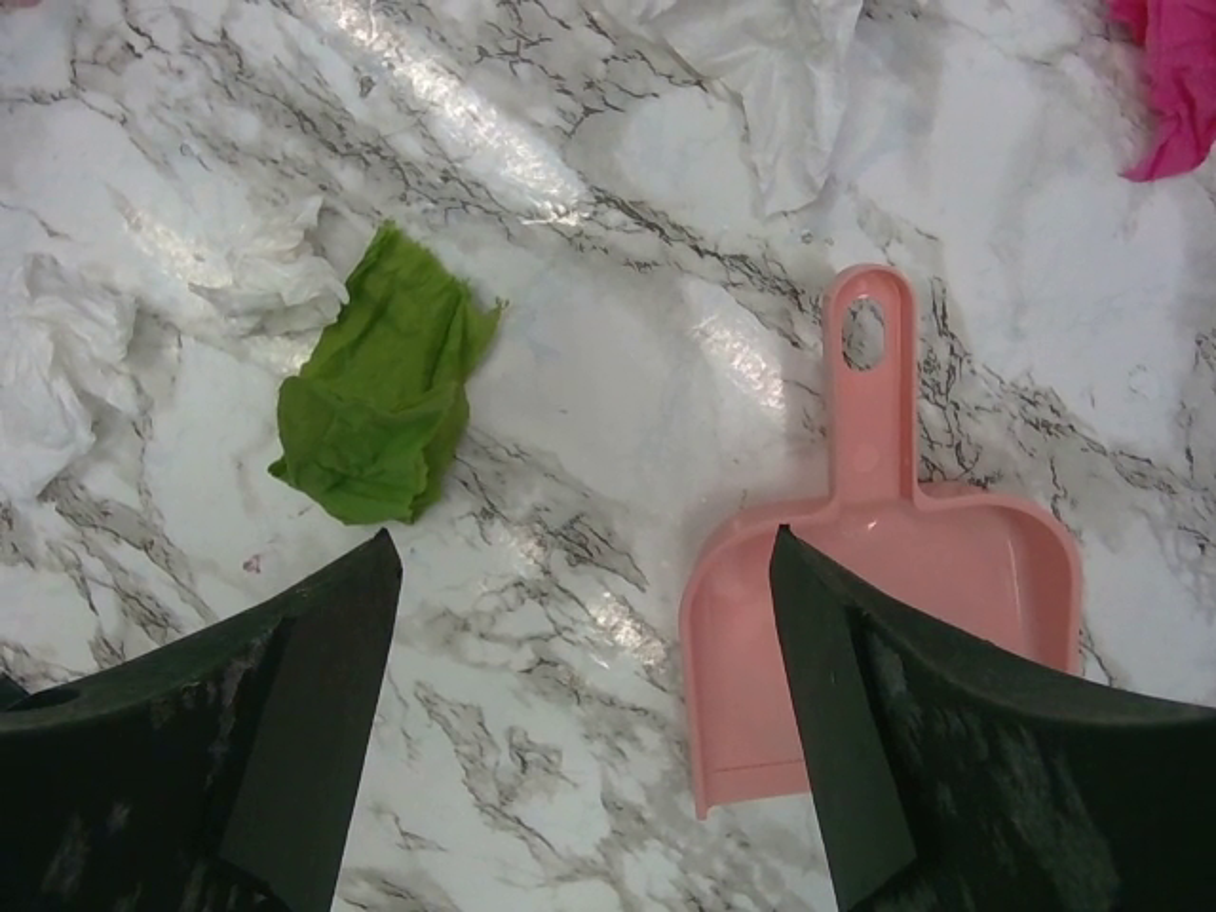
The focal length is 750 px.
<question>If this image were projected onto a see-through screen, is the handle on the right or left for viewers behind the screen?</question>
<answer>left</answer>
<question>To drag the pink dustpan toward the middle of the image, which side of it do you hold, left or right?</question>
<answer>left</answer>
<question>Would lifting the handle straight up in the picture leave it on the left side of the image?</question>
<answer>no</answer>
